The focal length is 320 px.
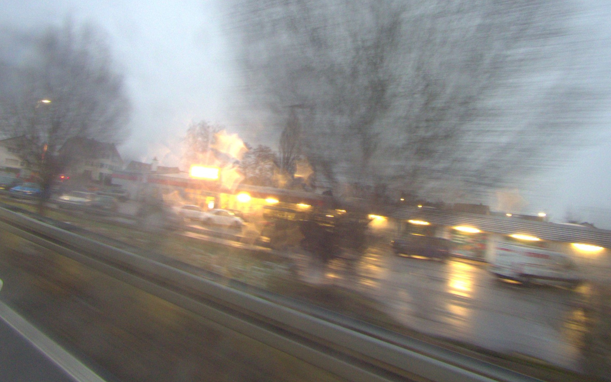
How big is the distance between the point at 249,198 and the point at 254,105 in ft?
144

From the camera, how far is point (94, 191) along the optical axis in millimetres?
48547

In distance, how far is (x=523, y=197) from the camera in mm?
4961

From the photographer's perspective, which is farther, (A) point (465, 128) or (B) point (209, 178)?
(B) point (209, 178)

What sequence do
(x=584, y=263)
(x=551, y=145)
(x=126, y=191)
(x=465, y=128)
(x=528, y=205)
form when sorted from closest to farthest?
(x=465, y=128) < (x=551, y=145) < (x=528, y=205) < (x=584, y=263) < (x=126, y=191)

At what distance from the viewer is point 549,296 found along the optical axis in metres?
7.14

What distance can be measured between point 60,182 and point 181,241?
7.59 m

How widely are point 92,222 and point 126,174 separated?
4170 centimetres

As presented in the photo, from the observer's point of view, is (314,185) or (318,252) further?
(318,252)

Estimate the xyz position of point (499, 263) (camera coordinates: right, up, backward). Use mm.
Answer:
(12367, -4471, -20501)

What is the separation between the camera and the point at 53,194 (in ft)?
41.4

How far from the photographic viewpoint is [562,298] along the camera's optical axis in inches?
274

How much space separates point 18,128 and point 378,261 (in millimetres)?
12811

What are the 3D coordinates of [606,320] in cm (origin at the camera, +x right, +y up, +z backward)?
(625, -259, -664)

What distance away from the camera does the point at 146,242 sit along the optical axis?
17.8 meters

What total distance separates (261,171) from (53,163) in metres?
10.9

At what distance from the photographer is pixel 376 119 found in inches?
167

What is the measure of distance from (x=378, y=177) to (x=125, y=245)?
48.3 ft

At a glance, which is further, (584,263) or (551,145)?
(584,263)

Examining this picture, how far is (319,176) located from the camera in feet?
18.9

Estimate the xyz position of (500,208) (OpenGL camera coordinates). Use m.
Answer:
(3.11, -0.27, -5.15)

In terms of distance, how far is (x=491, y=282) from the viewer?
19.2 meters

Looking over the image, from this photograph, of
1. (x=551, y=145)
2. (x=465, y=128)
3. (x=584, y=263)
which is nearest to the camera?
(x=465, y=128)
